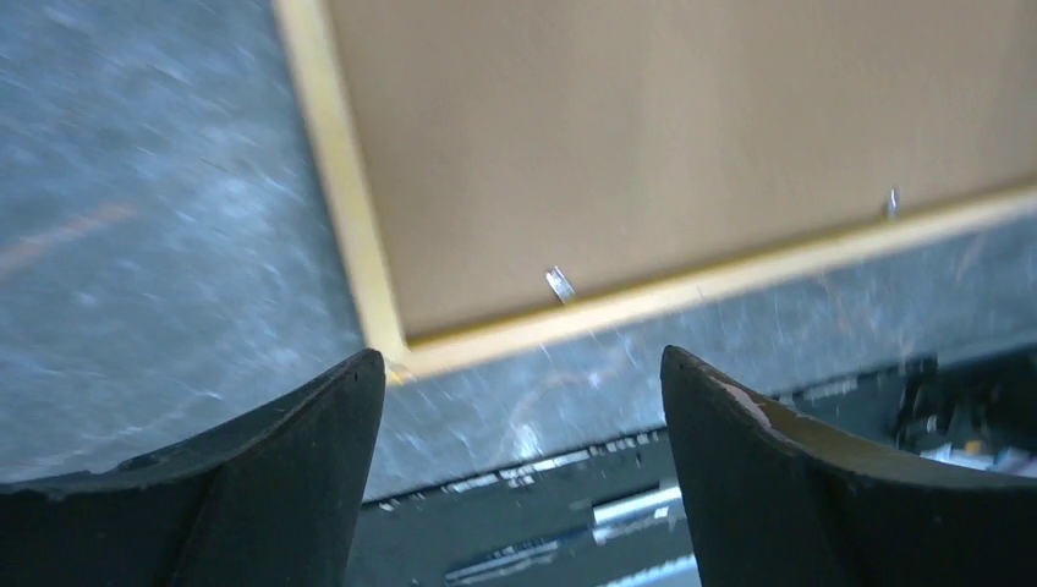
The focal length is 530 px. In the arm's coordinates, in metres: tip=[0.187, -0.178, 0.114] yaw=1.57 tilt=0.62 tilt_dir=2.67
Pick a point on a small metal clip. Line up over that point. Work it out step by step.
Small metal clip: at (559, 284)
Going straight down, the gripper lands at: (451, 262)
Error right in the picture: about 0.055 m
Error up in the picture: about -0.017 m
Picture right, in the arm's axes = (cos(yaw), sin(yaw)) = (cos(1.57), sin(1.57)) = (0.001, 1.000)
Picture up, in the arm's axes = (-sin(yaw), cos(yaw)) = (-1.000, 0.001)
Move = error right * picture right + error up * picture up = 0.055 * (0.001, 1.000) + (-0.017) * (-1.000, 0.001) = (0.017, 0.055) m
New position = tip + move = (0.187, -0.178) + (0.017, 0.055) = (0.204, -0.123) m
Length of the move = sqrt(0.017^2 + 0.055^2) = 0.058 m
Already lined up (within 0.02 m)? 0.058 >= 0.02, so no
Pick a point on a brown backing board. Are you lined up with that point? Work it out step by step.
Brown backing board: at (614, 140)
Going straight down, the gripper lands at: (451, 262)
Error right in the picture: about 0.081 m
Error up in the picture: about 0.053 m
Picture right, in the arm's axes = (cos(yaw), sin(yaw)) = (cos(1.57), sin(1.57)) = (0.001, 1.000)
Picture up, in the arm's axes = (-sin(yaw), cos(yaw)) = (-1.000, 0.001)
Move = error right * picture right + error up * picture up = 0.081 * (0.001, 1.000) + 0.053 * (-1.000, 0.001) = (-0.053, 0.081) m
New position = tip + move = (0.187, -0.178) + (-0.053, 0.081) = (0.134, -0.097) m
Length of the move = sqrt((-0.053)^2 + 0.081^2) = 0.097 m
Lined up (within 0.02 m)? 0.097 >= 0.02, so no
